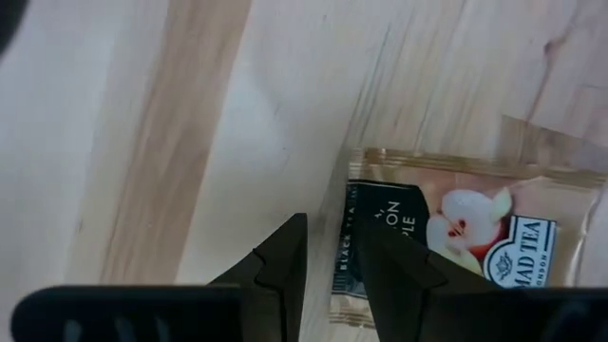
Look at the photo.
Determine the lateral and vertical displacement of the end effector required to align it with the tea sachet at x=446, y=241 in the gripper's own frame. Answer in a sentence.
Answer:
Before approaching the tea sachet at x=446, y=241, the arm must first move 4 centimetres to the right and 0 centimetres down.
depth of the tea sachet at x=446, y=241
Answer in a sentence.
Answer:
The range from the camera to the tea sachet at x=446, y=241 is 10 centimetres.
